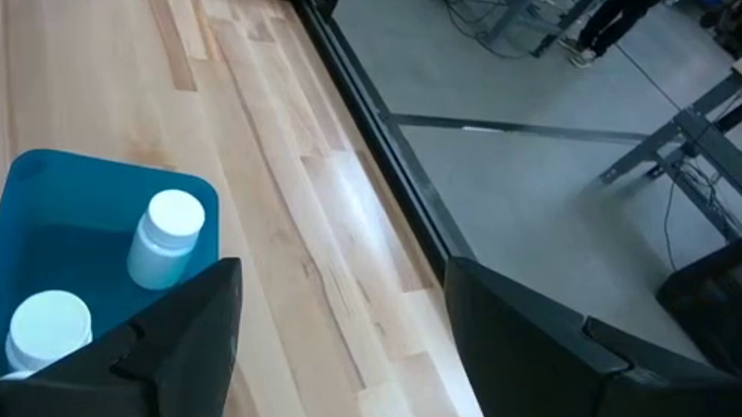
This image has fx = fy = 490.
The approach depth from the fingertips to the bottle near (173, 217) is about 18.3cm.
In its own frame, the gripper should go toward the round white cap near (51, 332) by 13.5cm left and 8.6cm down.
The TCP must translate sideways to align with the bottle near (173, 217), by 9.4cm left.
The axial distance from the jaws to the round white cap near (51, 332) is 10.1cm.
